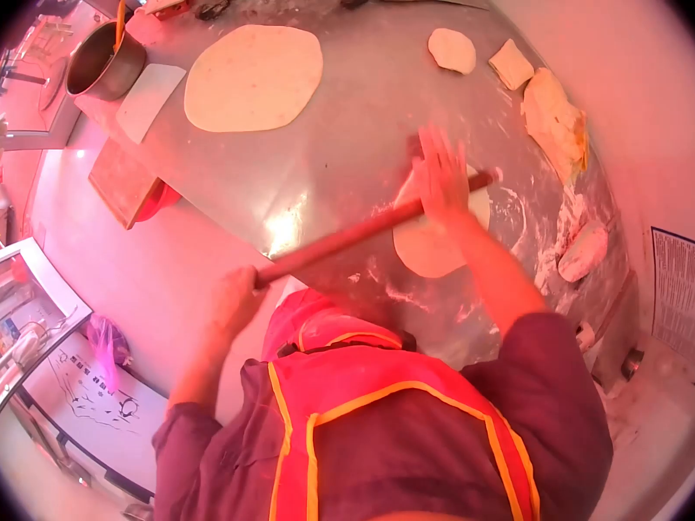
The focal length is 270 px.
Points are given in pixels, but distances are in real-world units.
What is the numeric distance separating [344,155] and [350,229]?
0.409 ft

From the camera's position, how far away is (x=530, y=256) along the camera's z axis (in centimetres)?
52.4

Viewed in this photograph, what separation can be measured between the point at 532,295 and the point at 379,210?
27.8cm

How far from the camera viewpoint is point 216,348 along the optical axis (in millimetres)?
320

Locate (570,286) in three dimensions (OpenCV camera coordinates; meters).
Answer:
(0.658, 0.074, 0.579)

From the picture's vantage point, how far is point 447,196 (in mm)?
386

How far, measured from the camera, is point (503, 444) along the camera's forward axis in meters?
0.145

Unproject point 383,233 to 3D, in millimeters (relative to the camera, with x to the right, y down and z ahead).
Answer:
(61, -47, 454)

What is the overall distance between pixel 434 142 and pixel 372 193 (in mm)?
135

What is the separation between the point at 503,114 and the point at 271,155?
1.505 feet

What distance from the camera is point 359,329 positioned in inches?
17.39

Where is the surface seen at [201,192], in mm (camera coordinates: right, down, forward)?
(-244, -113, 386)

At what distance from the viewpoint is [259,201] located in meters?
0.414

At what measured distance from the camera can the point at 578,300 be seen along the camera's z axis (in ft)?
1.969

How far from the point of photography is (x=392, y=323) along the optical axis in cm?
51.4

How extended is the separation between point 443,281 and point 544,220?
314mm

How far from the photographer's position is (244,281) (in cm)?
37.8
